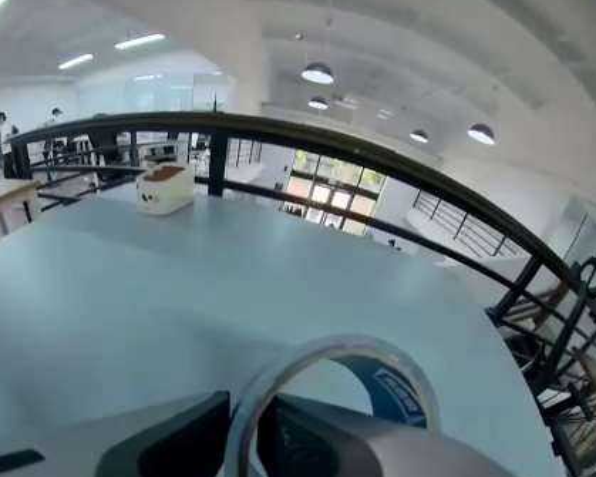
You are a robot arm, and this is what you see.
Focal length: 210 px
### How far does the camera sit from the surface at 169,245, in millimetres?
363 millimetres.

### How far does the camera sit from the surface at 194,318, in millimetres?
234 millimetres.

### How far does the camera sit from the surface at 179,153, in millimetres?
3437 millimetres.

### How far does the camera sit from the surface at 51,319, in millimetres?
143 millimetres.

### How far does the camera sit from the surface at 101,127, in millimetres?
640 millimetres.

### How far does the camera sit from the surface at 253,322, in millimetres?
260 millimetres.

